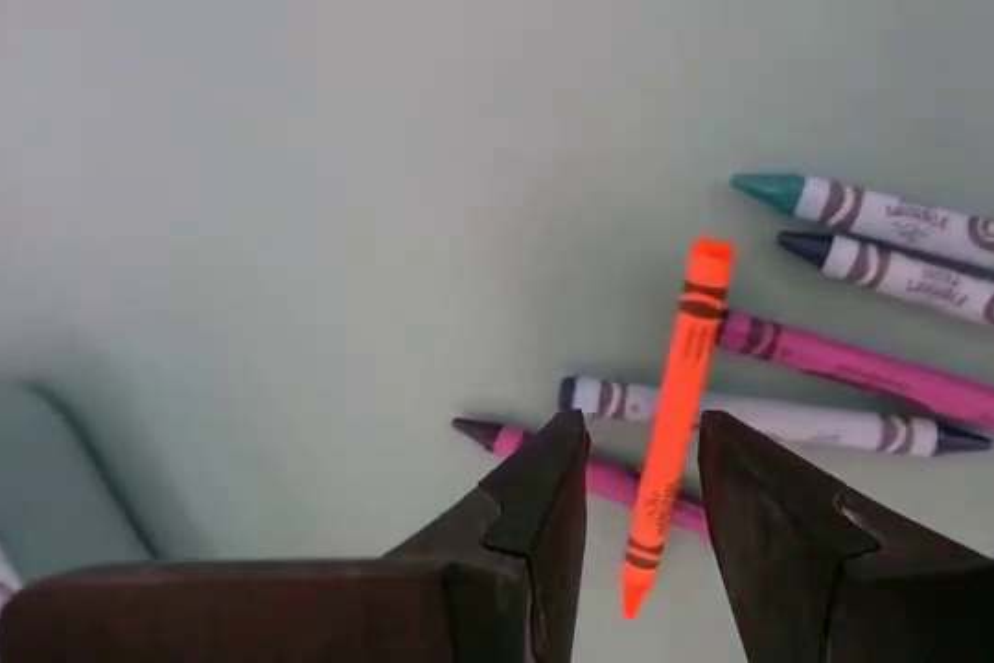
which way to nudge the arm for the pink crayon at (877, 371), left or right Right
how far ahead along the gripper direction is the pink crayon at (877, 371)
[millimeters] 18 millimeters
